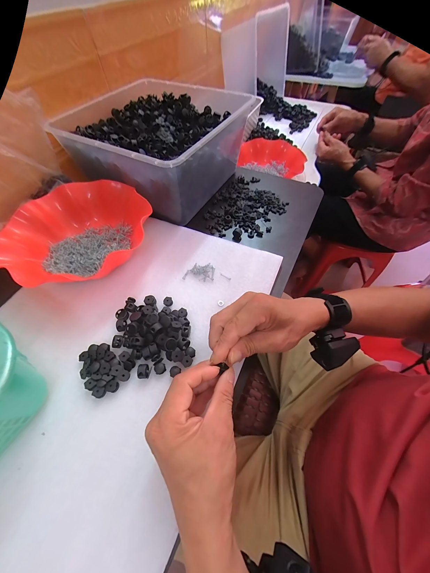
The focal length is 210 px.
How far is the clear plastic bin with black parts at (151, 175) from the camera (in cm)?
45.7
